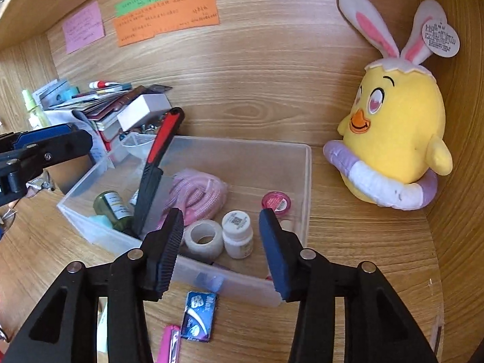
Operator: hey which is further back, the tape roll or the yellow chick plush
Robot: The tape roll.
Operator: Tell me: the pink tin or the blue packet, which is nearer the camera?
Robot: The blue packet.
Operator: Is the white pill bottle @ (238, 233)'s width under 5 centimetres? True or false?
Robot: True.
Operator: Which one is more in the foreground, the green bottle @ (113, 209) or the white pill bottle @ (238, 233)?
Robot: The white pill bottle.
